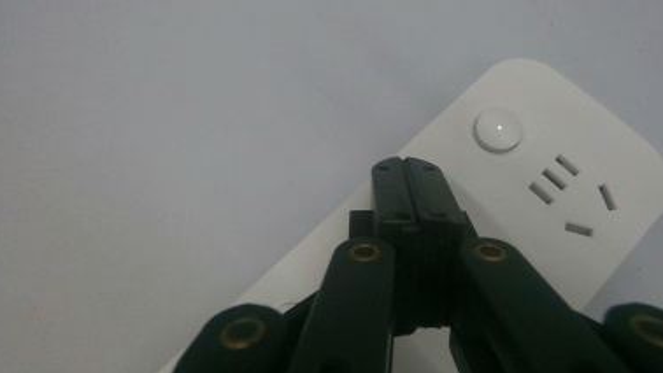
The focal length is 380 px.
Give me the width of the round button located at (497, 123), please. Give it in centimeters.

approx. 1.4 centimeters

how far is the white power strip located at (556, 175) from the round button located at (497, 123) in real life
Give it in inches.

approx. 0.9 inches

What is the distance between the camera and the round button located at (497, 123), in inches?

approx. 4.6 inches

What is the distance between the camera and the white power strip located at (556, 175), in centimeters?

approx. 11.4 centimeters

